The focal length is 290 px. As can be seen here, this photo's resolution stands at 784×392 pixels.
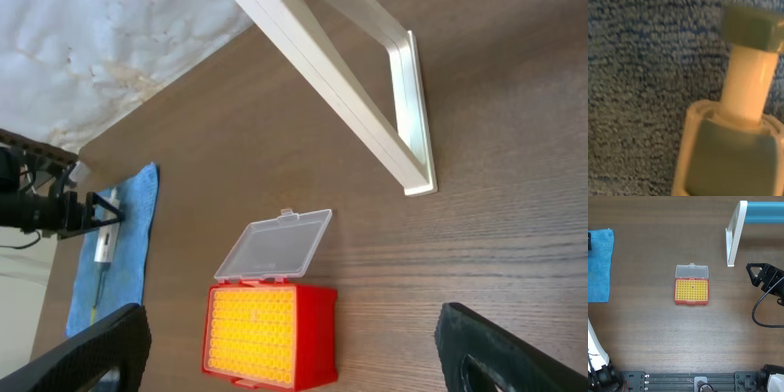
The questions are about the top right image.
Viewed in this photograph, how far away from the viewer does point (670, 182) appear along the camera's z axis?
114 millimetres

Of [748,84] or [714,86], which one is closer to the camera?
[748,84]

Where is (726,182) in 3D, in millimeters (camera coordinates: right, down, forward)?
(11, 24, 79)

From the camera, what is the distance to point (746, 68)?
0.260 feet

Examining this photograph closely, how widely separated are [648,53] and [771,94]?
0.045 m

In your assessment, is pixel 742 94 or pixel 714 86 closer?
pixel 742 94

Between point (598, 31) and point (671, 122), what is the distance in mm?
40

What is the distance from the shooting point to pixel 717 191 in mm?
80

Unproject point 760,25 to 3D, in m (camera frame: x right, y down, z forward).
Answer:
(0.020, -0.019, 0.077)

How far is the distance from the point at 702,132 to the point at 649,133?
0.108 feet

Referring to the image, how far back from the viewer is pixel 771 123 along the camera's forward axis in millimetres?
92

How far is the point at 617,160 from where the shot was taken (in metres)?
0.113

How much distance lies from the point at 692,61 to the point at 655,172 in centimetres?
4.6

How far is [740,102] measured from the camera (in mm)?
81

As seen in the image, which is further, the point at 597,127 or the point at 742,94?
the point at 597,127

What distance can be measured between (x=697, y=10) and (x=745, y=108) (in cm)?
3.7

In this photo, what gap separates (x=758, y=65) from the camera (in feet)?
0.257

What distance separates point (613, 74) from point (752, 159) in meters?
0.057

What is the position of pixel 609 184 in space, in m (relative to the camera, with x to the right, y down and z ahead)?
(-0.031, 0.035, 0.117)

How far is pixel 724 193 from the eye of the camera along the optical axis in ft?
0.261

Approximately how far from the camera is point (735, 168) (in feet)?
0.260
